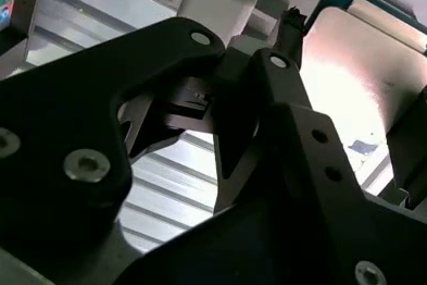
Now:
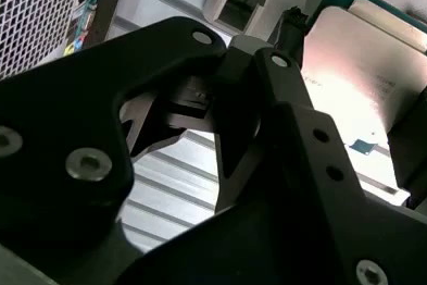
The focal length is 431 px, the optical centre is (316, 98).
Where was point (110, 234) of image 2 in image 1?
on the gripper
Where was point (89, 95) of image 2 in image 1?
on the gripper
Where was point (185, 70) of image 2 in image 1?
on the gripper
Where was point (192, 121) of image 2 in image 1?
on the gripper
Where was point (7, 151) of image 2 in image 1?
on the gripper
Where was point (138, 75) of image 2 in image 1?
on the gripper
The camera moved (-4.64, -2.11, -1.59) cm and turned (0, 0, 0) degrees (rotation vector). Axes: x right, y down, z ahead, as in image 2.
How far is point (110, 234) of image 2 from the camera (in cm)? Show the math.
In image 1: it moves with the camera, so can't triangulate
Depth by eye ~ 6.6 cm
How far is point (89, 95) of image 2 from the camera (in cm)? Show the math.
In image 1: it moves with the camera, so can't triangulate
Depth by eye ~ 7.7 cm
